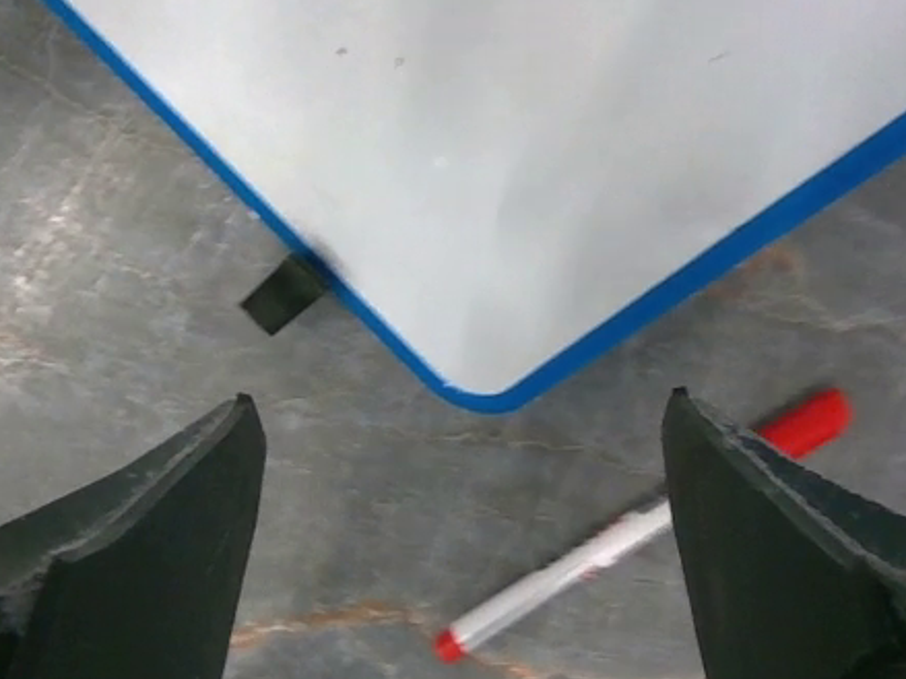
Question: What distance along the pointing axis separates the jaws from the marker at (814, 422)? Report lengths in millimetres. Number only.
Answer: 61

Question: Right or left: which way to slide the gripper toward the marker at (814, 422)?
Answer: right

